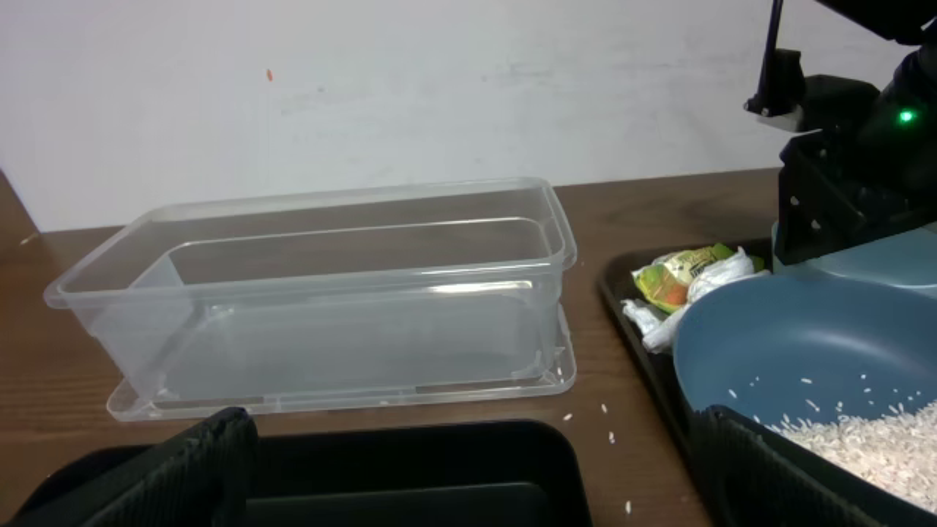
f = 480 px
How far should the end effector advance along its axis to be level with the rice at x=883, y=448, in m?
approx. 0.115 meters

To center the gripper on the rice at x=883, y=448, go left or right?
right

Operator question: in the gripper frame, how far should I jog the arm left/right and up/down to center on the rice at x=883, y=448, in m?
right by 0.223 meters, down by 0.129 meters

